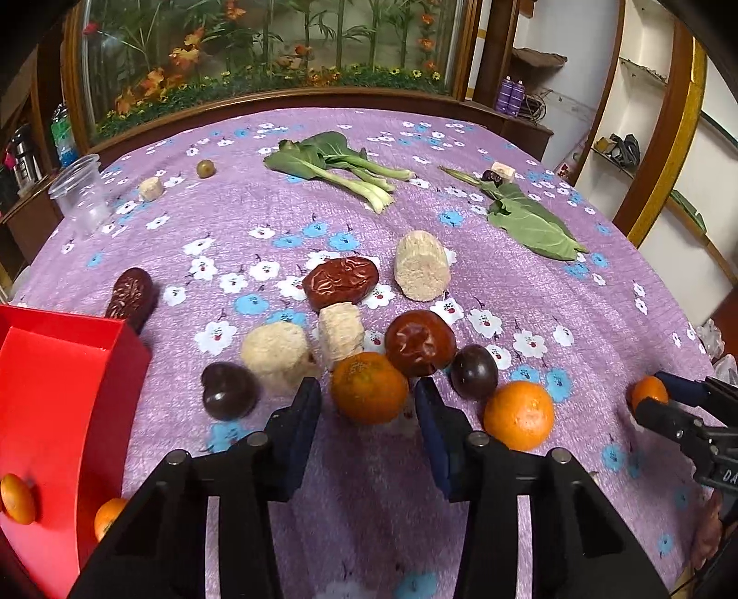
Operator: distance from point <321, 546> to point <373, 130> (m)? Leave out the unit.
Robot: 0.526
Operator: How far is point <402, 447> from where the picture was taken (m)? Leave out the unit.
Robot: 0.118
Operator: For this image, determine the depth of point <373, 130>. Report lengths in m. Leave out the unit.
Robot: 0.417
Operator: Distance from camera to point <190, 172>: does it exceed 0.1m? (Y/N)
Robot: Y
